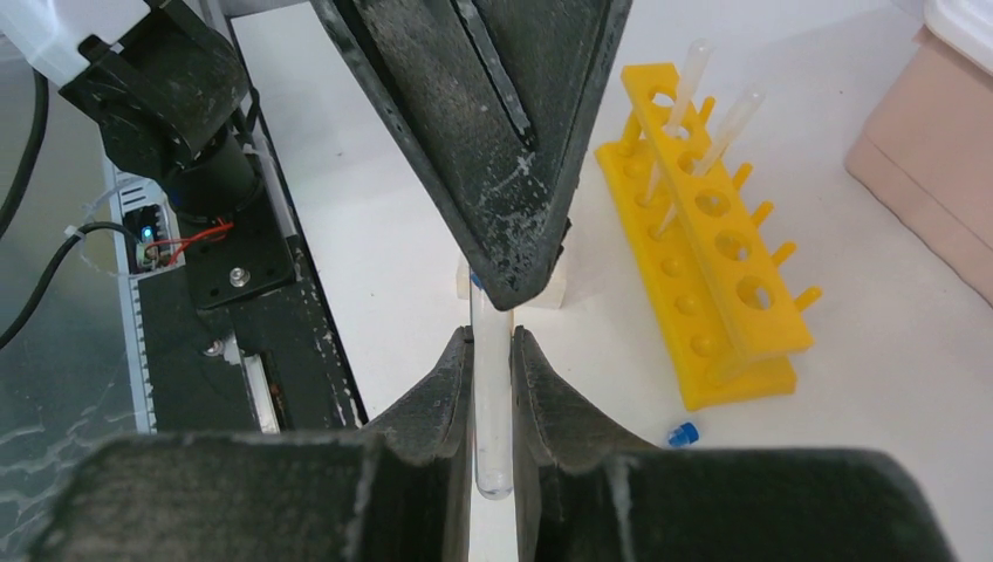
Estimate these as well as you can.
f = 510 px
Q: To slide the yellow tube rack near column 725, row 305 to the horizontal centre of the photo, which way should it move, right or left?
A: left
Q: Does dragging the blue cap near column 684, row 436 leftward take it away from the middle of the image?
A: no
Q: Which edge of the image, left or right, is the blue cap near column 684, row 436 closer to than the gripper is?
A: right
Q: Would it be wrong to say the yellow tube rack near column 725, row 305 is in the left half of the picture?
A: yes
